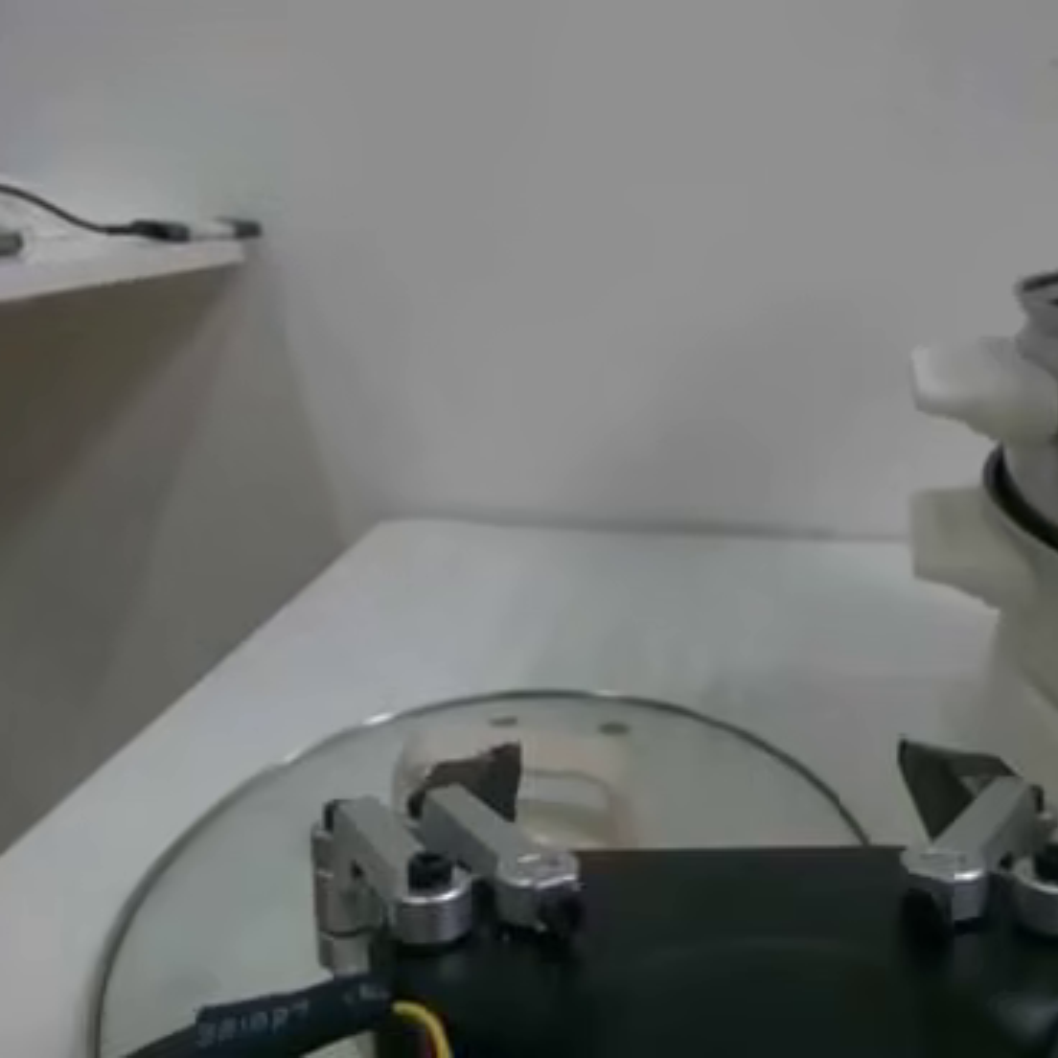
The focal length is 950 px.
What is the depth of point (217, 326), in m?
0.71
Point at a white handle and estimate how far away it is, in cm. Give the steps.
Position in the image: (978, 383)
Endpoints: (915, 391), (1056, 391)
Span in the image = 1056 − 915 = 141 px
Physical span ≈ 4.4 cm
Distance from the camera = focal length × physical span ÷ span in the image = 950 × 4.4 ÷ 141 = 29.6 cm
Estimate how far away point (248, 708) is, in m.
0.48
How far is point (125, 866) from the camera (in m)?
0.37
